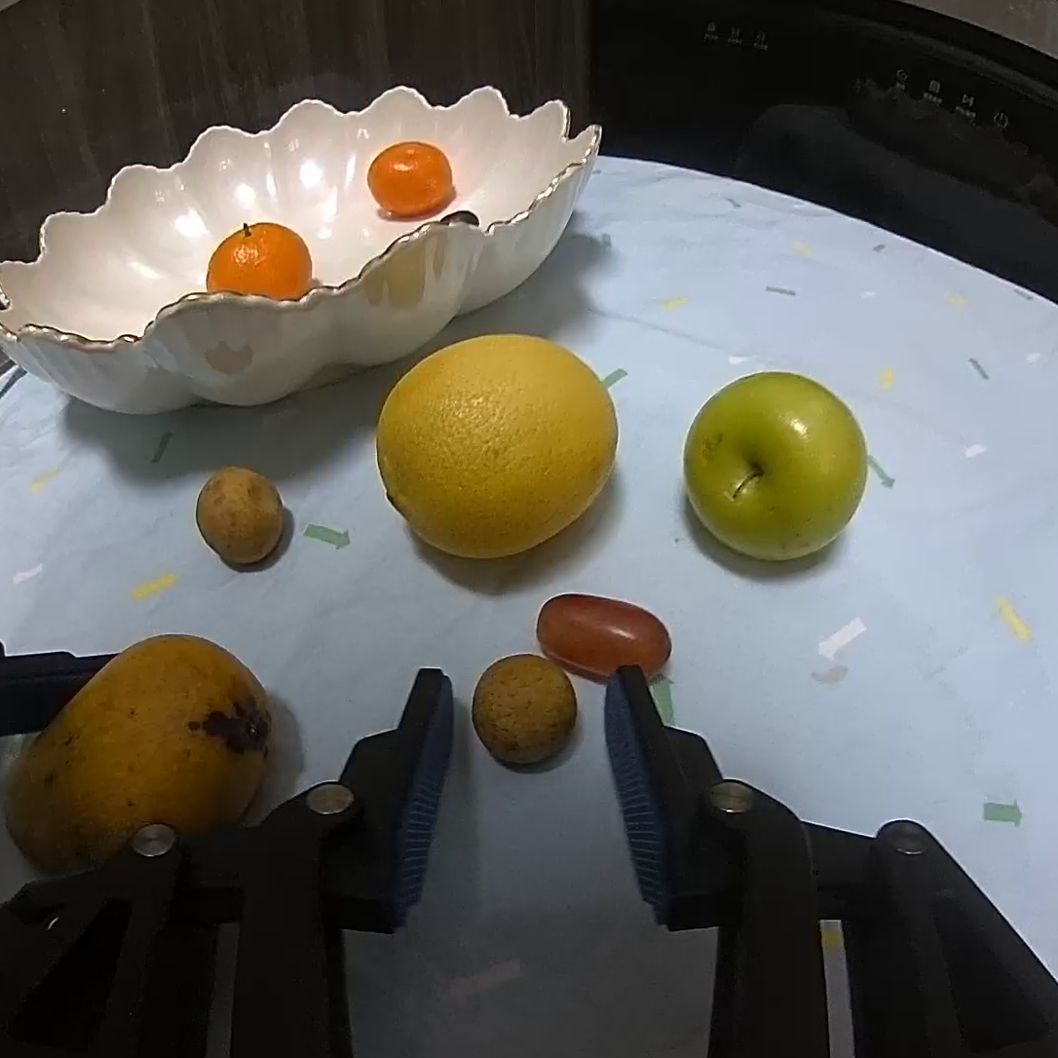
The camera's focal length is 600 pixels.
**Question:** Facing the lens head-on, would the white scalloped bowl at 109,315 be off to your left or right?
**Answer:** Right.

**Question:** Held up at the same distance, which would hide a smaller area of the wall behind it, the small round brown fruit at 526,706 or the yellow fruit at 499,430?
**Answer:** The small round brown fruit.

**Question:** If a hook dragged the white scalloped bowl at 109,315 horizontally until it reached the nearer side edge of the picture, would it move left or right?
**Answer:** Left.

